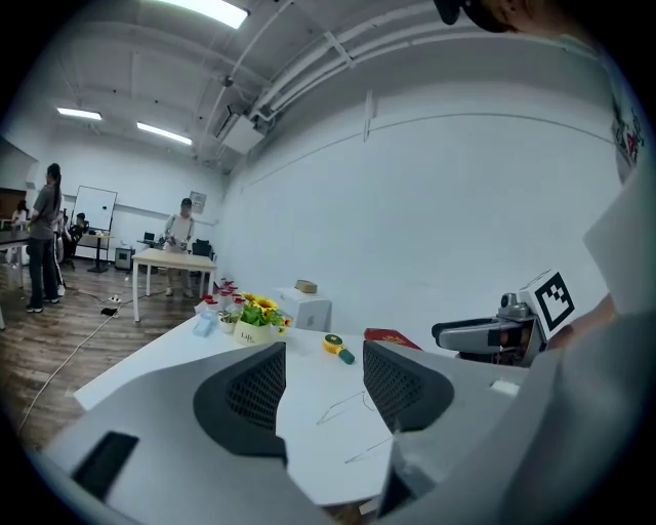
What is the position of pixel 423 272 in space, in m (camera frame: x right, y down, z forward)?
(0.496, 0.042, 0.721)

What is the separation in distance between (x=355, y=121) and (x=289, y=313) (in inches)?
67.43

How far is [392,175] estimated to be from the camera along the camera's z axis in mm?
886

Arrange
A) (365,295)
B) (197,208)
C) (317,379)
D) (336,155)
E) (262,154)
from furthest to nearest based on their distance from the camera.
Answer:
(197,208)
(262,154)
(336,155)
(365,295)
(317,379)

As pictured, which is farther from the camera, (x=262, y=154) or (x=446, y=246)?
(x=262, y=154)

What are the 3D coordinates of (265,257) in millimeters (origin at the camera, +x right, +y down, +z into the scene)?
(-708, -72, 1726)

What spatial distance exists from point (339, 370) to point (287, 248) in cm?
122.9

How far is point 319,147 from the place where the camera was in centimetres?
140.8

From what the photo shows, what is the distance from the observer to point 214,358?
0.070m

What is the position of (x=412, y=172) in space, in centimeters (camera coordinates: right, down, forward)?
(52.3, -56.1, 80.0)

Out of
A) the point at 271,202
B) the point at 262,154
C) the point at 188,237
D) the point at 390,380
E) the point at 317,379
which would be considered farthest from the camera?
the point at 262,154

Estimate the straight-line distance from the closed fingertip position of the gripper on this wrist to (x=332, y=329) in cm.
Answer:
99.8

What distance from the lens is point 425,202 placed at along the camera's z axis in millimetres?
743

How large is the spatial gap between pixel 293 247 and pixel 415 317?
3.684 ft

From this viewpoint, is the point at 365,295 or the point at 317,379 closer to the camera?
the point at 317,379

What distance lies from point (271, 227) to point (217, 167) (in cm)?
418.8

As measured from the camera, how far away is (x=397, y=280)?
0.806m

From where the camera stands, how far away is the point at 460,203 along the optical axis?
62.2cm

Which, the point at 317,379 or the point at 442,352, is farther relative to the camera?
the point at 442,352

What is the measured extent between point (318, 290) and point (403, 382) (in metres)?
1.096

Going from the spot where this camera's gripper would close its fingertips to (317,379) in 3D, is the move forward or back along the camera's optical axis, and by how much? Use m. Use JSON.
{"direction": "forward", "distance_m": 0.260}

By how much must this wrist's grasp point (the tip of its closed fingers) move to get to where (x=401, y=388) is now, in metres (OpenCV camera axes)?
(0.033, 0.016, -0.042)

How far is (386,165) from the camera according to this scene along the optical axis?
2.998ft

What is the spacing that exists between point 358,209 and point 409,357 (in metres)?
1.052

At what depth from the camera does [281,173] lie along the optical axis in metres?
1.830

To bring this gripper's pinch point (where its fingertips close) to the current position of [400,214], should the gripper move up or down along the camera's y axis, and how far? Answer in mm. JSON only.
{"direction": "up", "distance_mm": 341}

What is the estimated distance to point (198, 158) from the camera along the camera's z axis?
3.112 m
